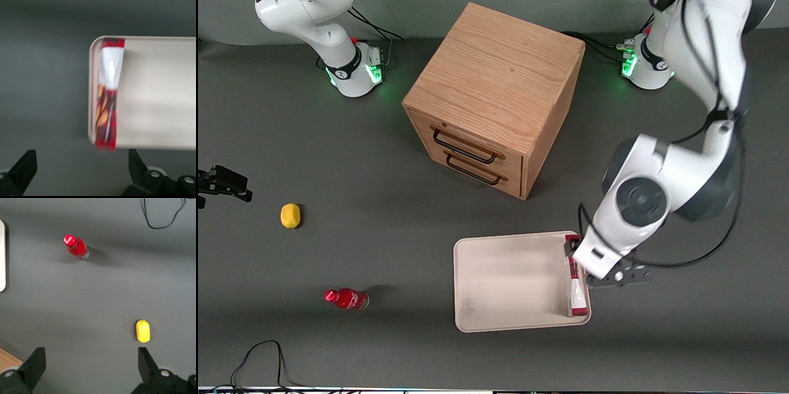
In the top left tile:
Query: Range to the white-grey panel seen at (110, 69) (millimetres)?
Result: About 277 millimetres from the camera.
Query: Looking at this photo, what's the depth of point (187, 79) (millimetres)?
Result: Its depth is about 377 millimetres.
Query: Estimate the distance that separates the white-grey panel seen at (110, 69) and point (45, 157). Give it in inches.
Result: Roughly 11.7 inches.
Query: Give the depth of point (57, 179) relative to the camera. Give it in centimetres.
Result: Estimated at 42.3 centimetres.
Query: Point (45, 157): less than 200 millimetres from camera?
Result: no
